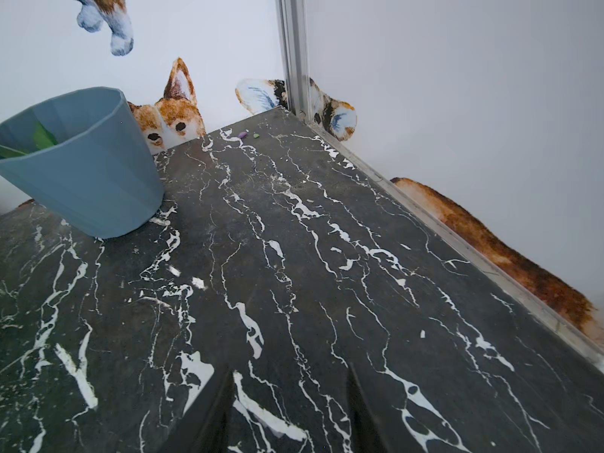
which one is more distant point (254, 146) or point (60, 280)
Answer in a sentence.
Of the pair point (254, 146) and point (60, 280), the one farther out is point (254, 146).

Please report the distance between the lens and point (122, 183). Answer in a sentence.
Looking through the camera, point (122, 183) is about 26.3 cm away.

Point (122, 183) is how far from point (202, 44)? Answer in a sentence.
The Euclidean distance from point (202, 44) to point (122, 183) measures 27.3 cm.

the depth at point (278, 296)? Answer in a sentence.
Looking through the camera, point (278, 296) is about 23.9 cm away.

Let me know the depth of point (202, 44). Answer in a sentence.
In camera coordinates, point (202, 44) has a depth of 40.5 cm.

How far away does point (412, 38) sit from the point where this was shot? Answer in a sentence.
From the lens, point (412, 38) is about 27.6 cm away.

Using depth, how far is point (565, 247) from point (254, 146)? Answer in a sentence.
Point (254, 146) lies at a distance from point (565, 247) of about 37.5 cm.

